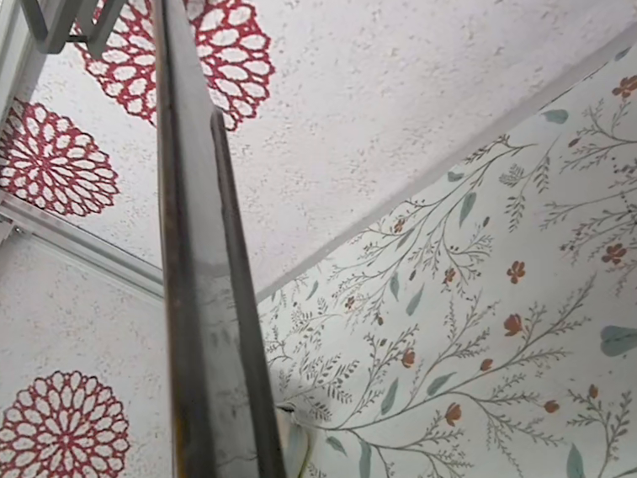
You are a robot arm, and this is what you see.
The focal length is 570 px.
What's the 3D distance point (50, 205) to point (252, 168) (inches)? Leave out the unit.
12.9
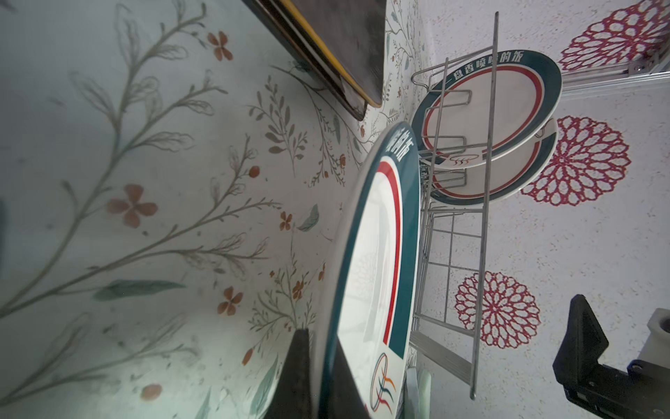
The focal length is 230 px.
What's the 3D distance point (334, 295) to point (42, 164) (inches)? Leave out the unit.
3.5
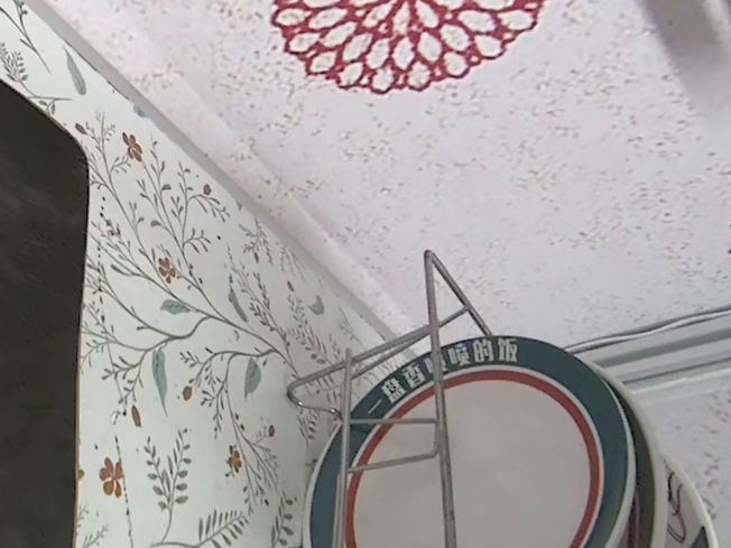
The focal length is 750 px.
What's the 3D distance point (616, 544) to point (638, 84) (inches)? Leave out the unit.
12.5
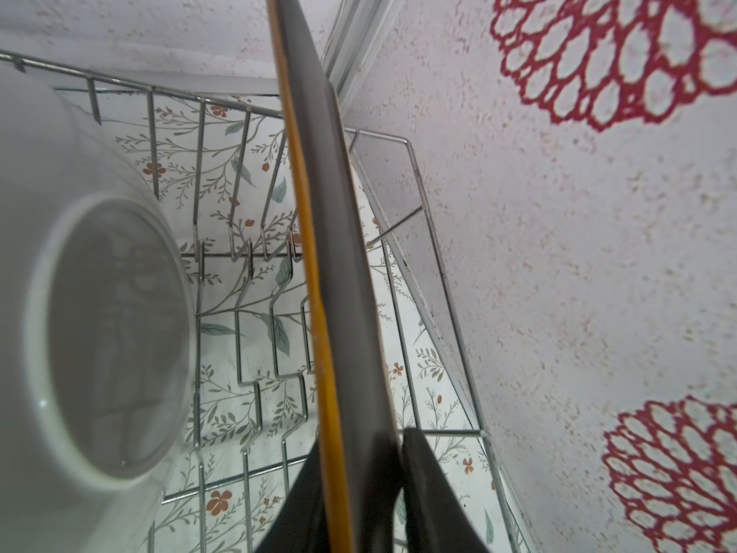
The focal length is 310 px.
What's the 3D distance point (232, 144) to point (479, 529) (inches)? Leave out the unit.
16.7
